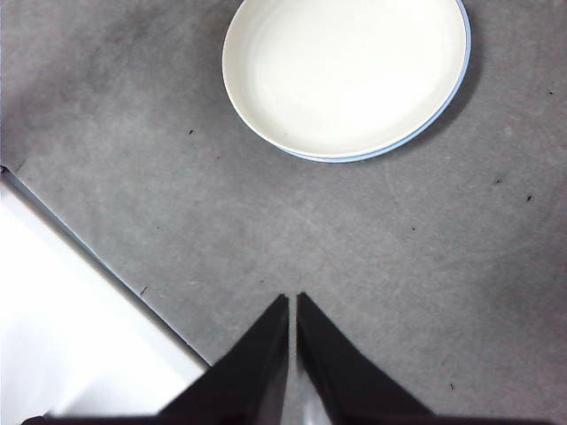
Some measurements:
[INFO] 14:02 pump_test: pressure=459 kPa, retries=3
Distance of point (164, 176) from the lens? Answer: About 0.392 m from the camera.
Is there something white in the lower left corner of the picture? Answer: Yes, there is a white area in the lower left corner.
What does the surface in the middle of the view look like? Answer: Grey with small dark specks
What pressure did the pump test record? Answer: 459 kPa
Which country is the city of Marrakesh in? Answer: Marrakesh is in Morocco.
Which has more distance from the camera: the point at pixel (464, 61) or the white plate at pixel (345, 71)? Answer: It's the white plate.
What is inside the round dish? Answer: Nothing, it's empty
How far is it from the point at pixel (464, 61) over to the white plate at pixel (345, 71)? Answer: Estimated: 0.098 m.
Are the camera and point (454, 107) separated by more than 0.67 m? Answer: no
